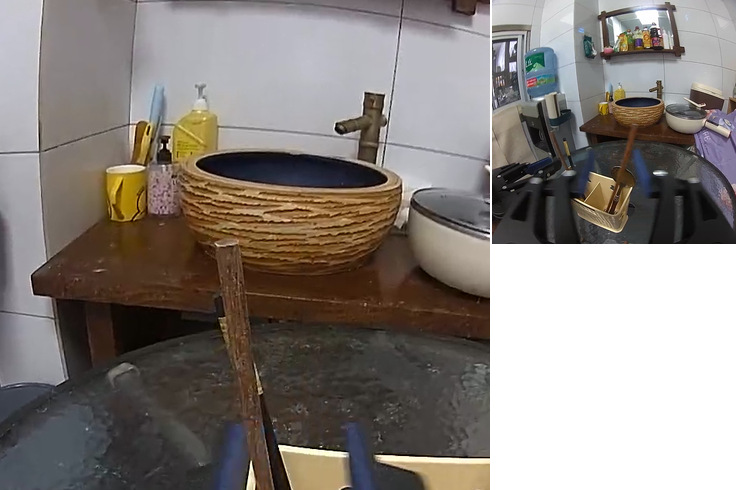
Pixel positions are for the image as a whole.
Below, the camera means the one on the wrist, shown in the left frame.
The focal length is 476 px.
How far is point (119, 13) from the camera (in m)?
0.800
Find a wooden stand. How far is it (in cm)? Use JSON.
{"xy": [157, 269], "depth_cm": 72.1}
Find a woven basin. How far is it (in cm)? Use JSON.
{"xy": [291, 208], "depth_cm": 64.9}
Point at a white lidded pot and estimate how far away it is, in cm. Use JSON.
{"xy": [483, 247], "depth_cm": 65.2}
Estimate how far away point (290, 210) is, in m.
0.650
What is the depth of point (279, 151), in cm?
95.7
